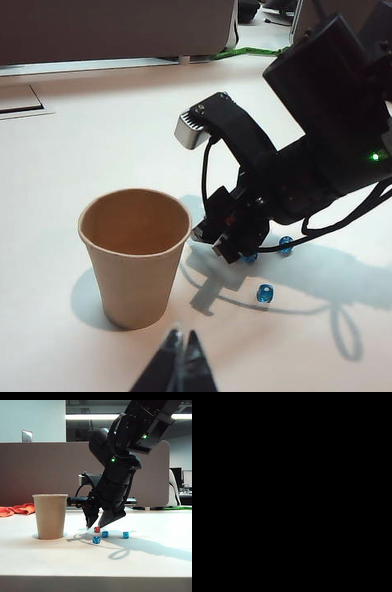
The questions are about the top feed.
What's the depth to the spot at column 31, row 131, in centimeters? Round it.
Approx. 52 centimeters
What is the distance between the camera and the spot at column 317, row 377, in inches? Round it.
Approx. 11 inches
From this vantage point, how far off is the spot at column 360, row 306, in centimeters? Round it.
Approx. 34 centimeters
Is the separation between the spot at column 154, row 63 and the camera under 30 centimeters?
Nope
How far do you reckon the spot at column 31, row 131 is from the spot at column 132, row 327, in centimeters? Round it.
Approx. 34 centimeters
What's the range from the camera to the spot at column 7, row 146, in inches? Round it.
Approx. 19 inches
